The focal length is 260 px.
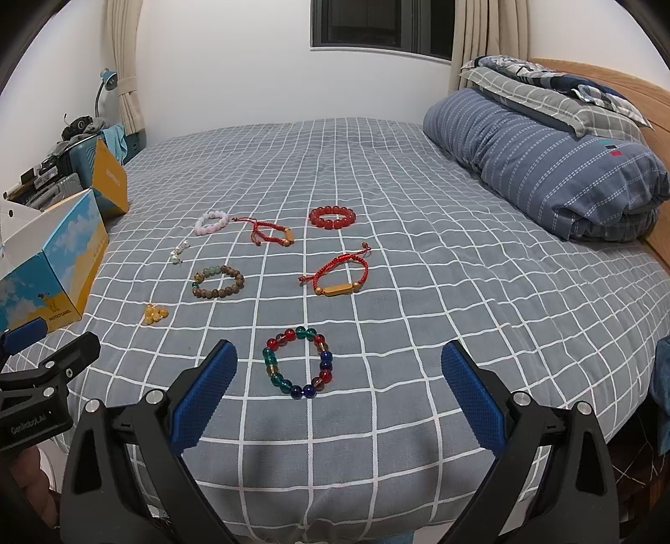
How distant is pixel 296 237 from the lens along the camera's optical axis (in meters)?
0.351

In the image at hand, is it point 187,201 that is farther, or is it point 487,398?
point 187,201

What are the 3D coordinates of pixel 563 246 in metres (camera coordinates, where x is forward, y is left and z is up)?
(0.336, -0.399, 0.046)

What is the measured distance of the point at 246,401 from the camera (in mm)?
168

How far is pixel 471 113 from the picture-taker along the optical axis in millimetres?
621

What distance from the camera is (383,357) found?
8.23 inches

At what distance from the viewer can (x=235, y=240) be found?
343 mm

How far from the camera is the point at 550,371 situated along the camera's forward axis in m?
0.178

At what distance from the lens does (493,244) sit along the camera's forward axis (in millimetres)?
339

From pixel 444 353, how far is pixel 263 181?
0.587 metres

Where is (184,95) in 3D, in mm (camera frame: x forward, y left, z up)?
(901, 806, 905)

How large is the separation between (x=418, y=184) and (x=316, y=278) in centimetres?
42.7

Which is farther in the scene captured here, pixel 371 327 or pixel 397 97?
pixel 397 97

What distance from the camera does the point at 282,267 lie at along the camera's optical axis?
0.295 meters

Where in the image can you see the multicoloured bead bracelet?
(298,362)

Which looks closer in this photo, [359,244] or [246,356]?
[246,356]

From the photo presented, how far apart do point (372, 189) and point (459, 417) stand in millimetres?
469

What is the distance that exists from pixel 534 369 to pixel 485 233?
24.1cm
